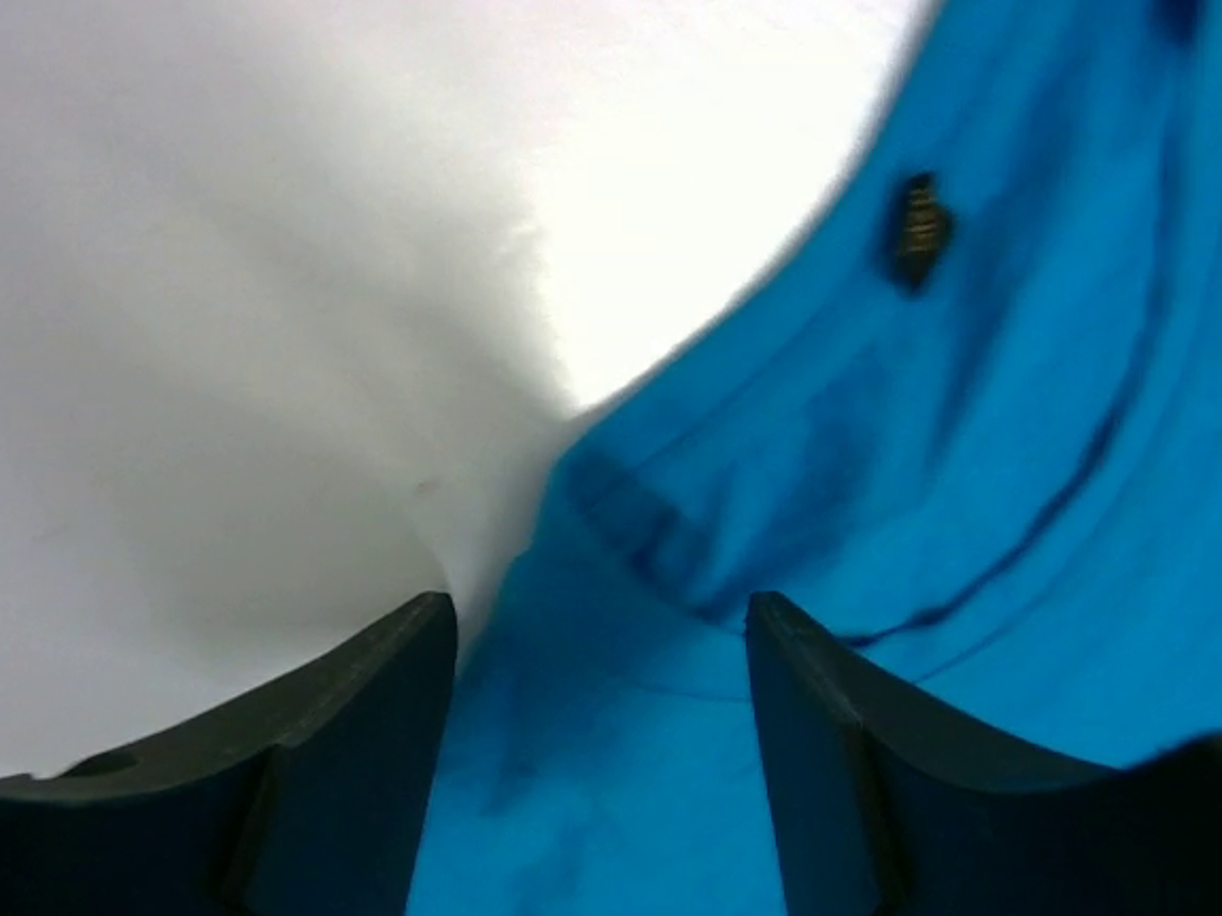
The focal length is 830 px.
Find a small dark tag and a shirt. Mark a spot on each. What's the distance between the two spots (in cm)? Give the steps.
Small dark tag: at (921, 226), depth: about 14.9 cm
Shirt: at (602, 613), depth: about 16.0 cm
Difference in the image plane: about 9.1 cm
Depth difference = 16.0 - 14.9 = 1.1 cm
Distance = sqrt(difference in the image plane^2 + depth difference^2) = sqrt(9.1^2 + 1.1^2) = 9.2 cm
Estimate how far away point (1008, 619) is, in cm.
19.5
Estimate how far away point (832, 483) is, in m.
0.166
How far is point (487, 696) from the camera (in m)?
0.159
